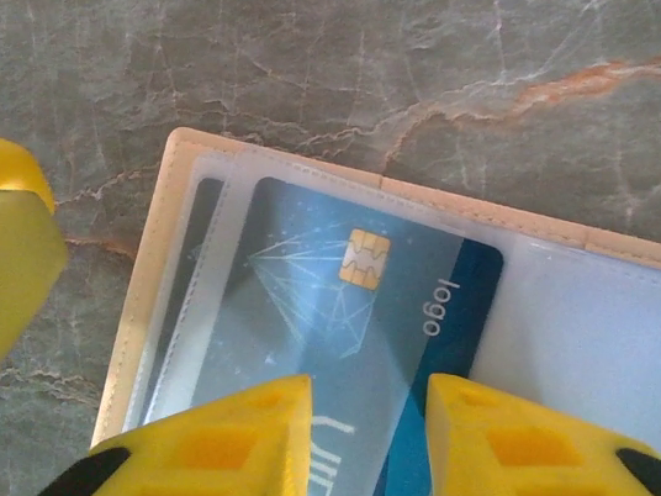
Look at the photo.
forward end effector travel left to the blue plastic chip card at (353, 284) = 14 mm
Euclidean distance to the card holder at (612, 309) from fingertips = 47 mm
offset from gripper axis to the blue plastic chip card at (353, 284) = left 4 mm, up 17 mm
